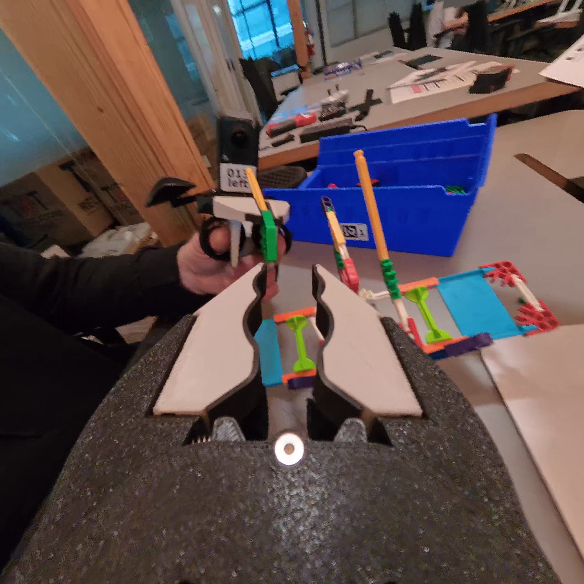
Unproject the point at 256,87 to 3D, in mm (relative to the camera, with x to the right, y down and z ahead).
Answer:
(-287, -1638, 1965)

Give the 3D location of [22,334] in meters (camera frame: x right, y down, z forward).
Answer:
(-0.299, 0.047, 0.272)

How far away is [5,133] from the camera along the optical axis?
1501mm

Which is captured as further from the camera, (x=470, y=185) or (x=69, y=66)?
(x=69, y=66)

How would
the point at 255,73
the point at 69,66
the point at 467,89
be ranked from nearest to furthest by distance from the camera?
1. the point at 69,66
2. the point at 467,89
3. the point at 255,73

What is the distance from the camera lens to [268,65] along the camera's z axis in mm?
4634

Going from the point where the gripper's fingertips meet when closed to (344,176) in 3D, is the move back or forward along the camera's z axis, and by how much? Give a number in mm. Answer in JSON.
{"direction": "forward", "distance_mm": 354}

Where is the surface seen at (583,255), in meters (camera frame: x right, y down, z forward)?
(0.325, -0.041, 0.273)

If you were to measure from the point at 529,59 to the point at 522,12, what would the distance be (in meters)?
1.141

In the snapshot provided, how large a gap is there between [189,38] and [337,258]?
16.448 ft

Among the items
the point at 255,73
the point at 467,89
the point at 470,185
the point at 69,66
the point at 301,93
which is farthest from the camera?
the point at 255,73

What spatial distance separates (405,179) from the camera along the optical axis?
455 mm

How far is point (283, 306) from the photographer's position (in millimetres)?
341

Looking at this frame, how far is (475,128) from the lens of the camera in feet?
1.189

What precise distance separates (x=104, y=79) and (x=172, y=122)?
15.0 cm

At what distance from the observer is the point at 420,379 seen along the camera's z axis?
0.070m

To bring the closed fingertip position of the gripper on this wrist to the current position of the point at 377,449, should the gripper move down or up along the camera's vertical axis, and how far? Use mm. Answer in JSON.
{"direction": "down", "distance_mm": 48}

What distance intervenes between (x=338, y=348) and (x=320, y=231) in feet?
1.111

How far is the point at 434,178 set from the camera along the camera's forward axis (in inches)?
16.93

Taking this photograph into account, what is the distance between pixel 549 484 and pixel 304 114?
1.068 metres

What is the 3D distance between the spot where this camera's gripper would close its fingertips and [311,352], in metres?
0.156

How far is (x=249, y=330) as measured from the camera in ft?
0.306

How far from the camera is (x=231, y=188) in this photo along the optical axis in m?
0.289

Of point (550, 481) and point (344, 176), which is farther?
point (344, 176)

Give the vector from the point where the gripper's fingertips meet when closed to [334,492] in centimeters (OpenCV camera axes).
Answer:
(0.7, 5.2, -10.7)

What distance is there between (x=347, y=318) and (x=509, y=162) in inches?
22.08

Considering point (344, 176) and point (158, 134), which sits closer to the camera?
point (344, 176)
